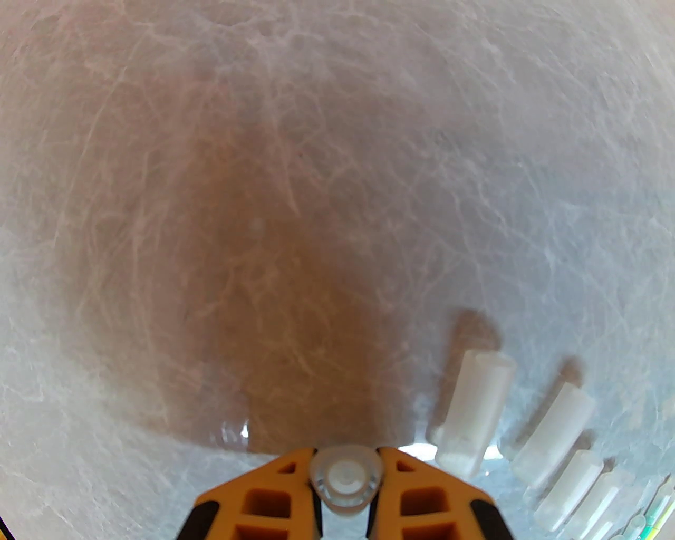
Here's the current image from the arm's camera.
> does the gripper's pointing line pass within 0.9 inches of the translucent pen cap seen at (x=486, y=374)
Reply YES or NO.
NO
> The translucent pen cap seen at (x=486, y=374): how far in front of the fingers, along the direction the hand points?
7 millimetres
